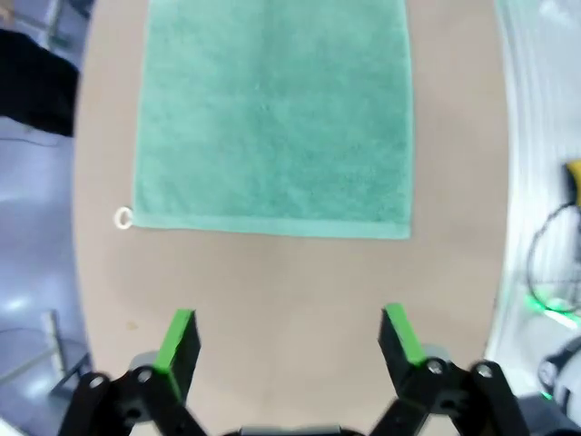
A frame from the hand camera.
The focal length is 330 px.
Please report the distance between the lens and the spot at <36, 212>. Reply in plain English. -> It's roughly 146.6 centimeters from the lens.
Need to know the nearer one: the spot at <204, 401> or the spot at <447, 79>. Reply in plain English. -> Should be the spot at <447, 79>.
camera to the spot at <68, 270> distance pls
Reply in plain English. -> The camera is 147.4 centimeters from the spot at <68, 270>.
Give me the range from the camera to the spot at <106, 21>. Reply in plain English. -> 38.8 centimeters from the camera.
